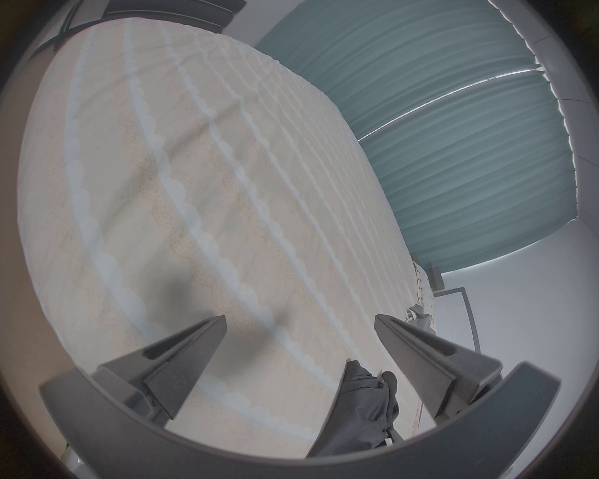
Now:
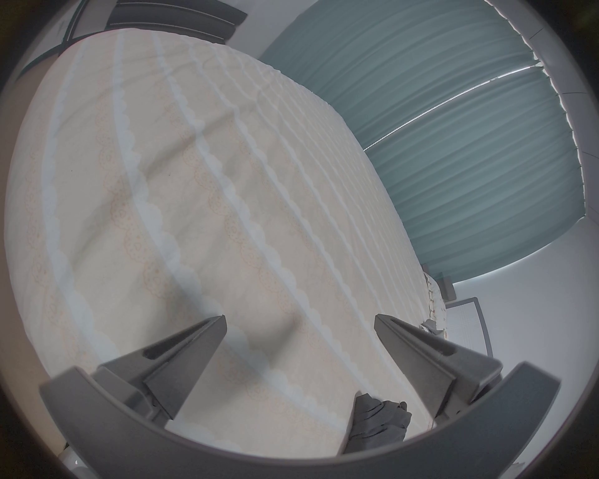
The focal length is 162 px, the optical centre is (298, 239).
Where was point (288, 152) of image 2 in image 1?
[287, 140]
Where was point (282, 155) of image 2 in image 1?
[282, 143]
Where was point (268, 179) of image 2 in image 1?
[271, 164]
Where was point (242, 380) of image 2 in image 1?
[252, 333]
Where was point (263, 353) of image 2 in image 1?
[269, 310]
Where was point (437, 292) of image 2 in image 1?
[426, 281]
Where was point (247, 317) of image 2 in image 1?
[256, 277]
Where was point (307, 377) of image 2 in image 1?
[306, 337]
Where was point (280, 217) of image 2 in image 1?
[281, 197]
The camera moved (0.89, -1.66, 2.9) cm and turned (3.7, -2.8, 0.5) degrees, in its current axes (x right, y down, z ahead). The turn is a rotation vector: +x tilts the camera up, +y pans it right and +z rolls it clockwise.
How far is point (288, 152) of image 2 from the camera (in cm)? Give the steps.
Same point in image 1: (287, 140)
Lens distortion: too large to triangulate
Depth by eye ≈ 25.1 cm
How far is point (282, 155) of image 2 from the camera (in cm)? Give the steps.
Same point in image 1: (282, 143)
Lens distortion: too large to triangulate
Depth by eye ≈ 23.6 cm
